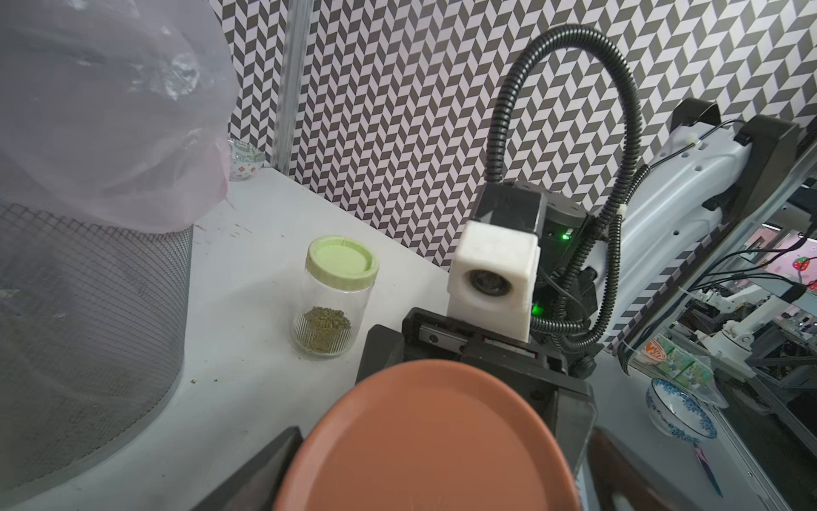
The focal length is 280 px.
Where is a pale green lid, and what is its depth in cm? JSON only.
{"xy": [341, 263], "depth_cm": 32.3}
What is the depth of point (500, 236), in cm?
11.5
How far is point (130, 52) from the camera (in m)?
0.105
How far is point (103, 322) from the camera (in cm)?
16.2
